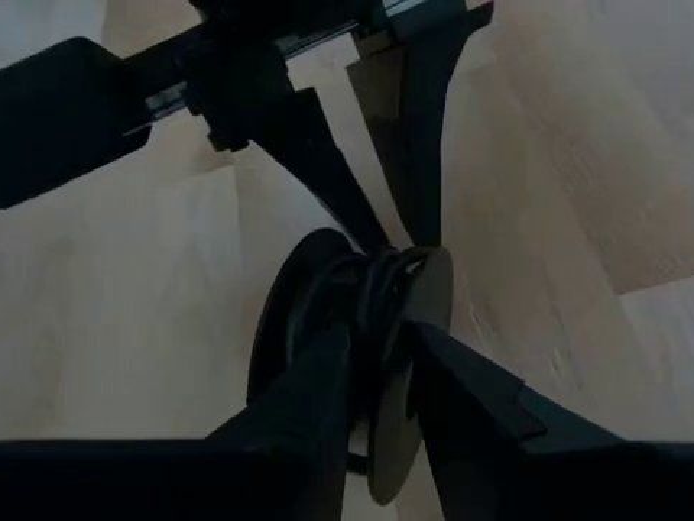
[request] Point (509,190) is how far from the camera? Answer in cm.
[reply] 18.2
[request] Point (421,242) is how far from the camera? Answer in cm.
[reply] 14.6
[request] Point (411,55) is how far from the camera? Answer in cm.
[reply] 12.3
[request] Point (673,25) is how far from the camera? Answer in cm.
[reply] 19.8
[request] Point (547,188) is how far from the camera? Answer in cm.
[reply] 17.9
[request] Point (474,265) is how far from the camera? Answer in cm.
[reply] 17.1
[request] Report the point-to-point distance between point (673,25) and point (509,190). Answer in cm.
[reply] 10.4
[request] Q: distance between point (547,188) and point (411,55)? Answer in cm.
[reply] 8.5
